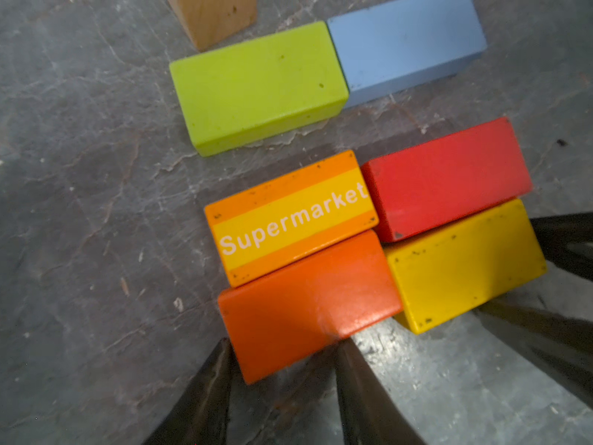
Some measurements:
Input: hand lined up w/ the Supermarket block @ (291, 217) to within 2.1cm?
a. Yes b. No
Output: b. No
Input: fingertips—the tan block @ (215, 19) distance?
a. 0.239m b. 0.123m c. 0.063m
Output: b. 0.123m
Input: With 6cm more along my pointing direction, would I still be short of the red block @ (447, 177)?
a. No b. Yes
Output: a. No
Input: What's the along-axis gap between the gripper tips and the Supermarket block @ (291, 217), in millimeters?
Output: 17mm
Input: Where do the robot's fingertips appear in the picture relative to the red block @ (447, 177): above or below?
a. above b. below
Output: b. below
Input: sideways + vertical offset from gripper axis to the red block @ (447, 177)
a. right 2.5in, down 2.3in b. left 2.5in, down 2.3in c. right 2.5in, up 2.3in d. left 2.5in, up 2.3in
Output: c. right 2.5in, up 2.3in
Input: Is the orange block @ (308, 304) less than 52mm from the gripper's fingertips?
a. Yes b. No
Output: a. Yes
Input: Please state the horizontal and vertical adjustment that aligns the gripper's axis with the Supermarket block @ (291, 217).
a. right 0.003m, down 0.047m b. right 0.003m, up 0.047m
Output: b. right 0.003m, up 0.047m
